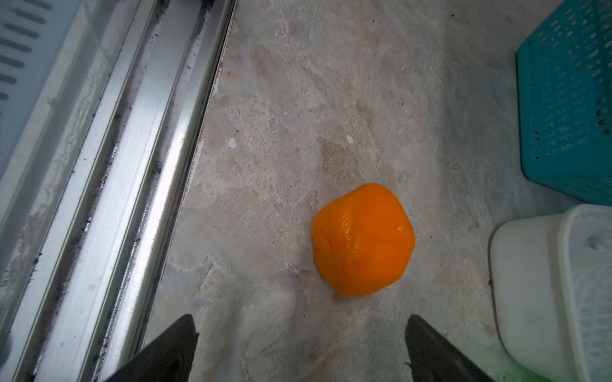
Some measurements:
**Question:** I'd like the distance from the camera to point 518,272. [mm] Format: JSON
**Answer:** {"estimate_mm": 210}

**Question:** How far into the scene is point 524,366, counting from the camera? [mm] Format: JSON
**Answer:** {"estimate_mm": 215}

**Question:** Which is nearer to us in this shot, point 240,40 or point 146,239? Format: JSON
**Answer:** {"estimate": "point 146,239"}

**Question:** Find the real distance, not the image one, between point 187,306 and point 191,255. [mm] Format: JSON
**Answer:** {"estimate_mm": 33}

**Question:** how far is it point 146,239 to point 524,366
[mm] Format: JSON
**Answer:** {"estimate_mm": 366}

